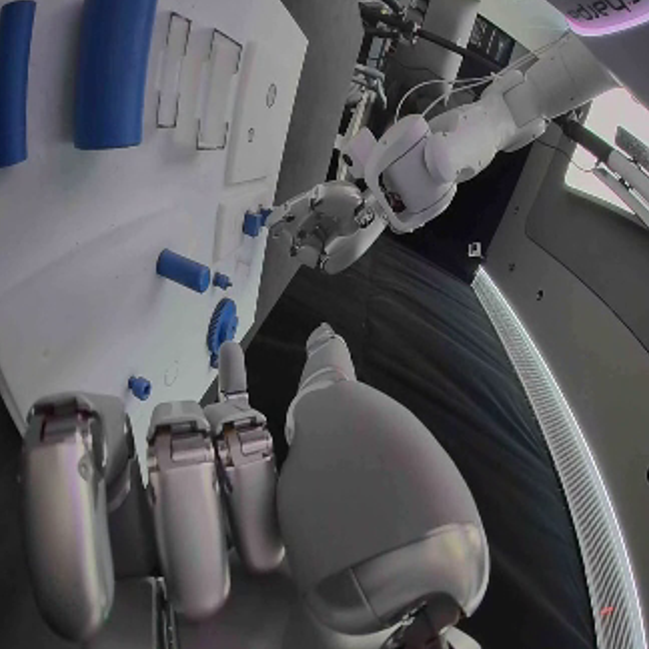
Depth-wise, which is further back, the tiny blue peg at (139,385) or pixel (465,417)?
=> pixel (465,417)
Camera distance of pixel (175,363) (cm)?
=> 23.5
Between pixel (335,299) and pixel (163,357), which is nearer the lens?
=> pixel (163,357)
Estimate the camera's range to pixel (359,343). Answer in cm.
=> 123.7
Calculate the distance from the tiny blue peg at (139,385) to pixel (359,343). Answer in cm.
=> 111.6
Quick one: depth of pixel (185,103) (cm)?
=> 13.9
